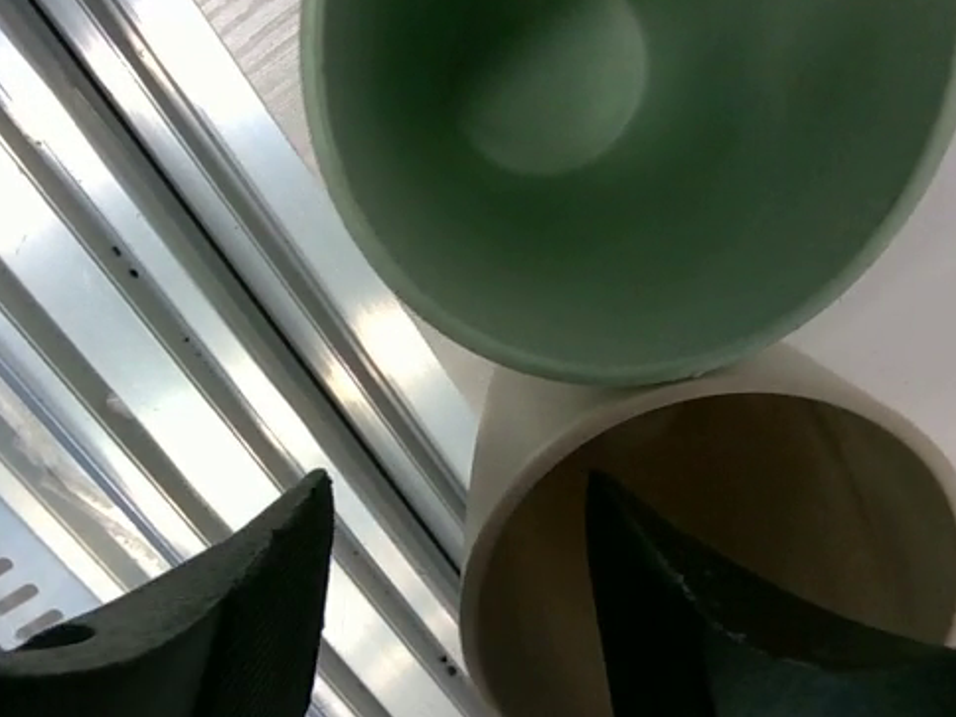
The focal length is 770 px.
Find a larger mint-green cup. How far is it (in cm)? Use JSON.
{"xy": [621, 135], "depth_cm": 18.5}
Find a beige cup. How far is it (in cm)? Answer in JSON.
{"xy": [767, 457], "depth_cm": 17.2}
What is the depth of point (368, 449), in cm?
22.4
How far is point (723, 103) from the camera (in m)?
0.136
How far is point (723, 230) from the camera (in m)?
0.117
